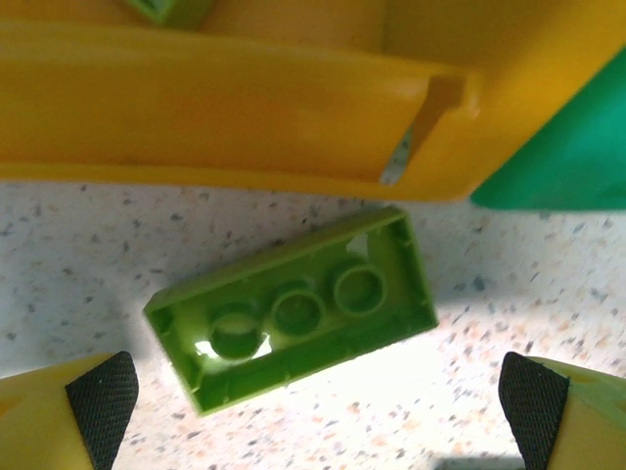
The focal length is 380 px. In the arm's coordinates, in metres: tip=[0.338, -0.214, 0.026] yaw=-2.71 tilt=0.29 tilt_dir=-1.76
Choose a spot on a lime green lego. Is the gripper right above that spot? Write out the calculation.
Lime green lego: at (293, 318)
Where the gripper would land: (315, 363)
Gap right in the picture ~ -0.005 m
Gap up in the picture ~ 0.010 m
Picture right, in the arm's axes = (cos(yaw), sin(yaw)) = (cos(-2.71), sin(-2.71)) = (-0.908, -0.418)
Picture up, in the arm's axes = (-sin(yaw), cos(yaw)) = (0.418, -0.908)
Move = gap right * picture right + gap up * picture up = -0.005 * (-0.908, -0.418) + 0.010 * (0.418, -0.908) = (0.009, -0.007) m
New position = tip + move = (0.338, -0.214) + (0.009, -0.007) = (0.347, -0.221) m
Length of the move = sqrt(0.009**2 + (-0.007)**2) = 0.011 m
Lined up (within 0.02 m)? 0.011 < 0.02, so yes
